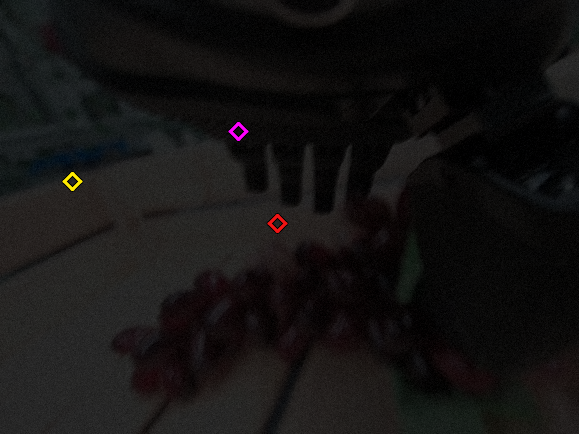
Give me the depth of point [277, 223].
about 301mm
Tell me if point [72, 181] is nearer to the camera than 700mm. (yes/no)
yes
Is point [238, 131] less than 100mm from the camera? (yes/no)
yes
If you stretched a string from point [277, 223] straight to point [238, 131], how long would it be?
about 223mm
